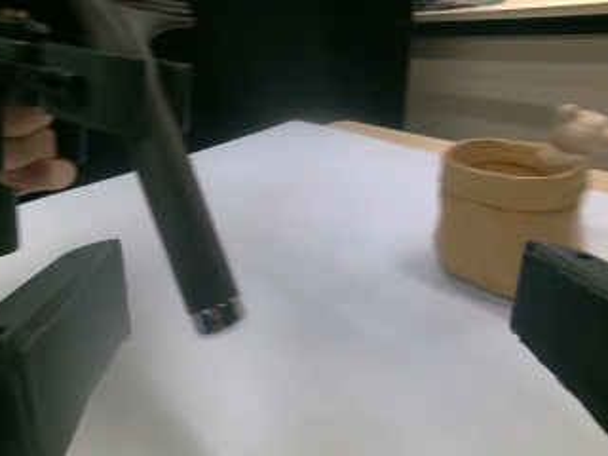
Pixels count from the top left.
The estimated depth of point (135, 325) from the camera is 26.0 cm.
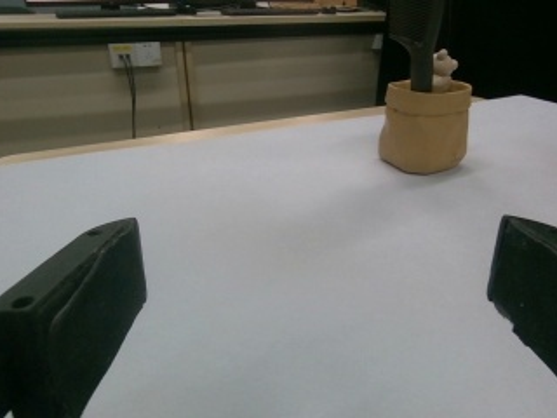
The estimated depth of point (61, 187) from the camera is 33.5 cm.
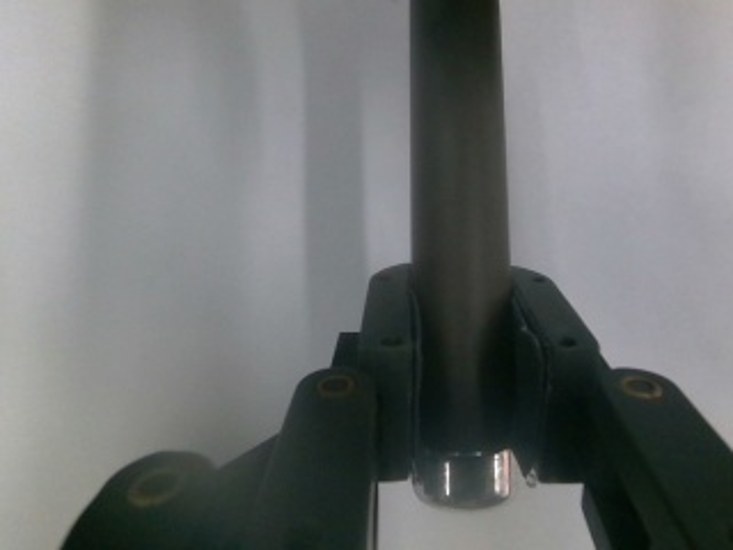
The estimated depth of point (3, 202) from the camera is 15.4 cm.
